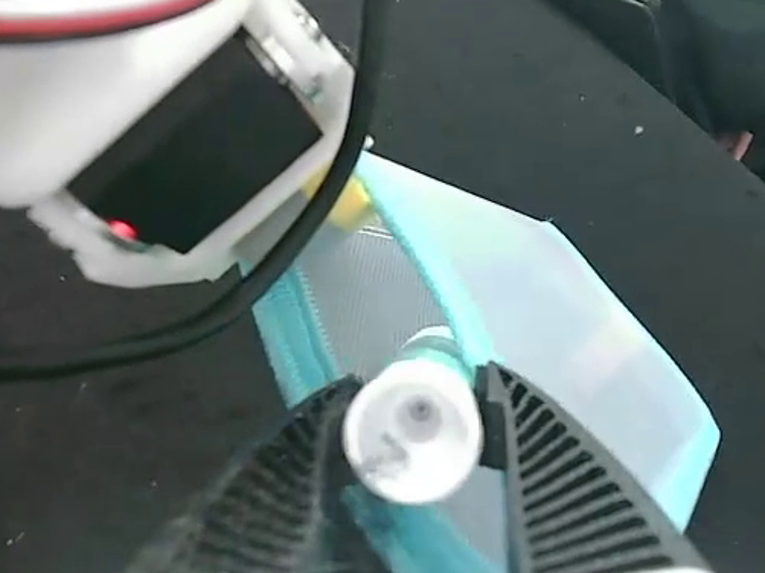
1. Check whether the width of the white cap at pixel (413,436) is under 1 centimeter. (Y/N)
N
